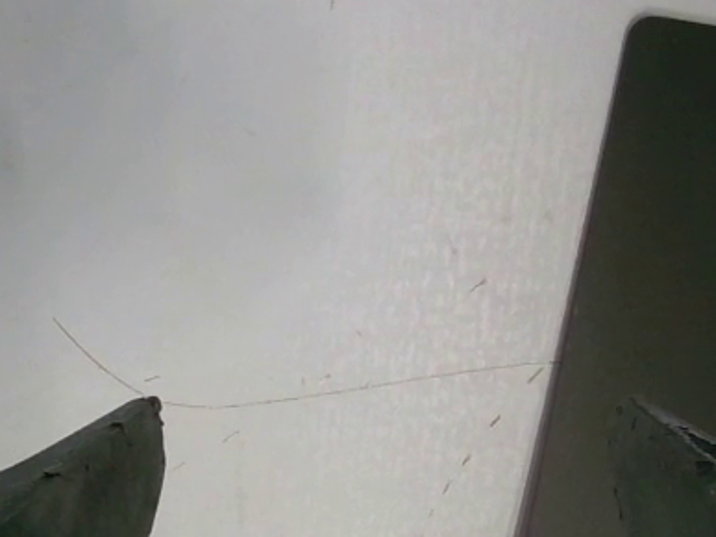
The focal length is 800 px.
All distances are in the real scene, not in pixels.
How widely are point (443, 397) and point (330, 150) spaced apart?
0.272ft

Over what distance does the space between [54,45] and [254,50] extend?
0.045 m

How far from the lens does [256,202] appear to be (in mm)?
210

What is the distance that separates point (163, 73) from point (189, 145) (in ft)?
0.059

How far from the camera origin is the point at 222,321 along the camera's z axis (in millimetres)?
218

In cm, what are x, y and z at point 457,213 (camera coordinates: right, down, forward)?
(2.8, -1.5, 22.3)

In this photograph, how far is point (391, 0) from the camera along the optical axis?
20.2 cm

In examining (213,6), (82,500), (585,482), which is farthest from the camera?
(585,482)

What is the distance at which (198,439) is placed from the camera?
22.6cm

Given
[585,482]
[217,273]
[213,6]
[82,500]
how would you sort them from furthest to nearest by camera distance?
[585,482] → [217,273] → [213,6] → [82,500]

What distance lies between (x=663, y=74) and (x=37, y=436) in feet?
0.654

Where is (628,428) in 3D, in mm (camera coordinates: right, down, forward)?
(48, 29, 138)

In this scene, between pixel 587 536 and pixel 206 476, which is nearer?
pixel 206 476

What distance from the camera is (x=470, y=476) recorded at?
0.252m

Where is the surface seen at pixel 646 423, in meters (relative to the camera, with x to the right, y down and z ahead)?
(0.047, 0.025, 0.126)

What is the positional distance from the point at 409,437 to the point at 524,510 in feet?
0.172

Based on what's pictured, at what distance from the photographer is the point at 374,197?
0.217 m

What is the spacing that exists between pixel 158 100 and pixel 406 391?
0.107m

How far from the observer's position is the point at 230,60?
19.8 cm

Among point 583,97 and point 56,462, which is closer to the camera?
point 56,462

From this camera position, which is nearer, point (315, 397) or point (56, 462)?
point (56, 462)

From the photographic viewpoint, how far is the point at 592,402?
253 millimetres

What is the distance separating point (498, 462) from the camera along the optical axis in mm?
253
